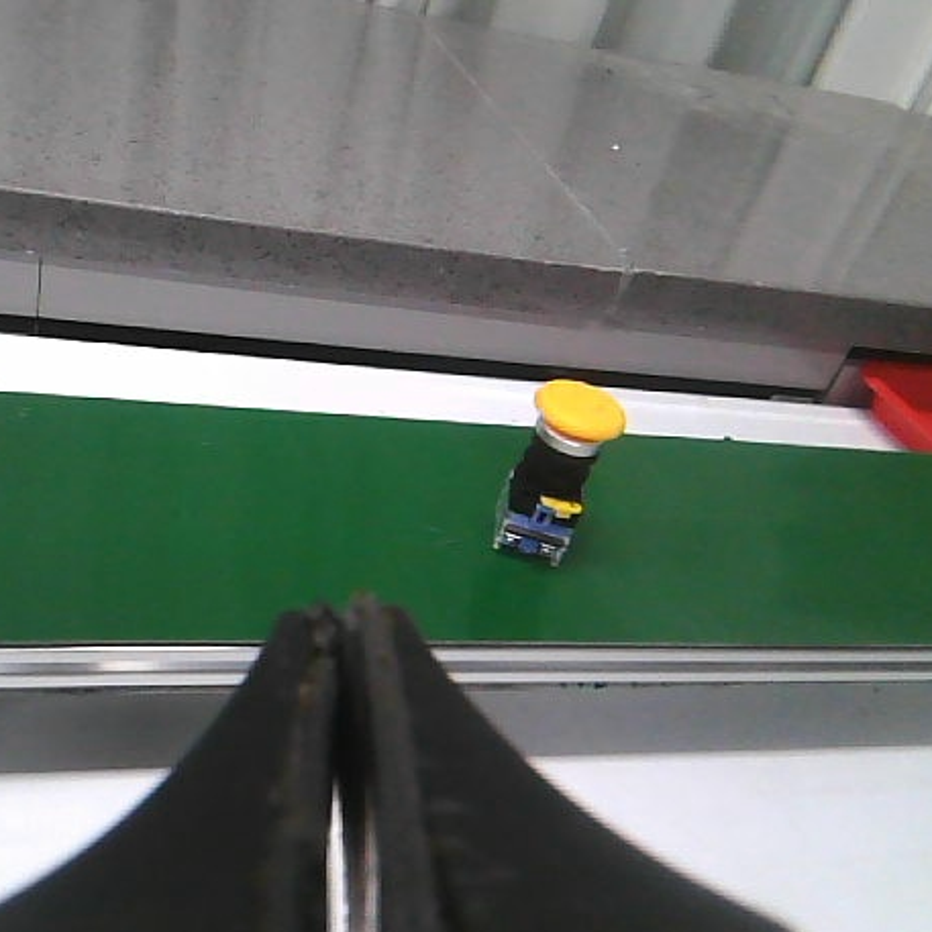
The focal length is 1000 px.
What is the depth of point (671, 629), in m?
0.416
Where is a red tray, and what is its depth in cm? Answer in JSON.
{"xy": [928, 406], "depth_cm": 78.0}
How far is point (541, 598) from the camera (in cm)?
41.5
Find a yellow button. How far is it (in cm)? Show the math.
Location: (574, 408)
Endpoints: (538, 390), (622, 432)
Size in the image = √((622 - 538)² + (432 - 390)²) = 94 px
Physical size ≈ 3.7 cm
Distance = focal length × physical size / size in the image = 1000 × 3.7 / 94 = 39.4 cm
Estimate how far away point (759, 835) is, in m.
0.430
